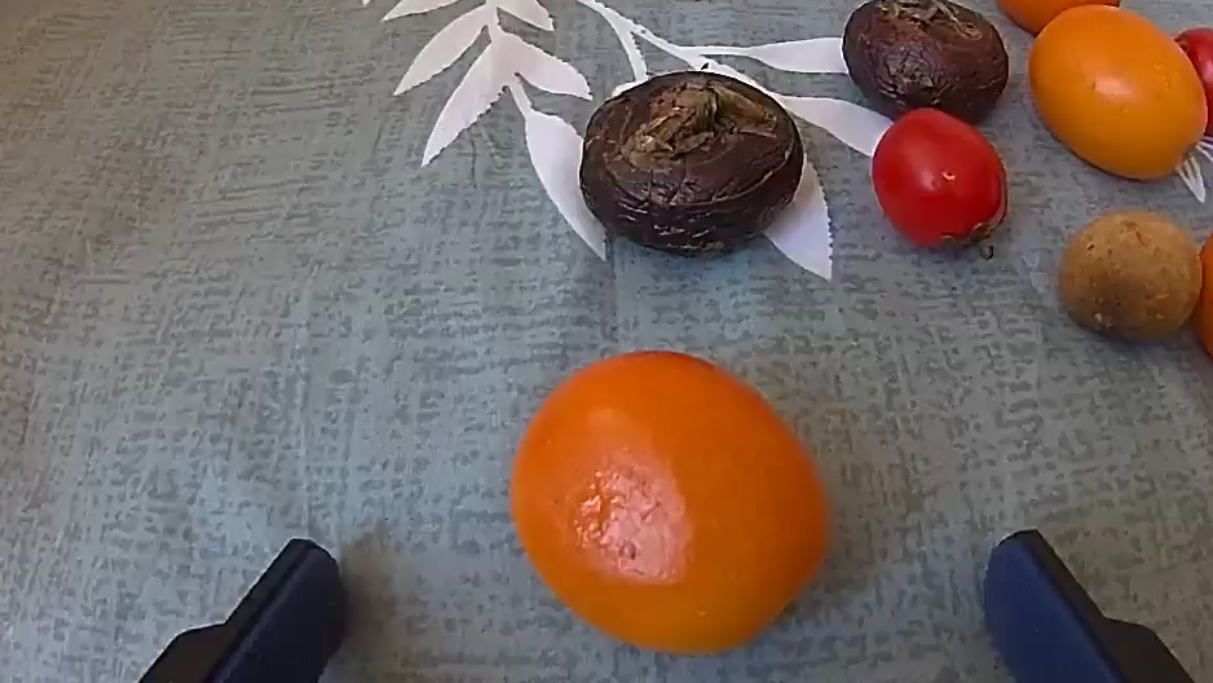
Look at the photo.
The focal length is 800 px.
Which object has the greater depth, the small tan-brown round fruit at pixel (1128, 267) or the orange at pixel (669, 506)?
The small tan-brown round fruit.
Find the true width of the orange at pixel (669, 506). I need it in mm.
39 millimetres.
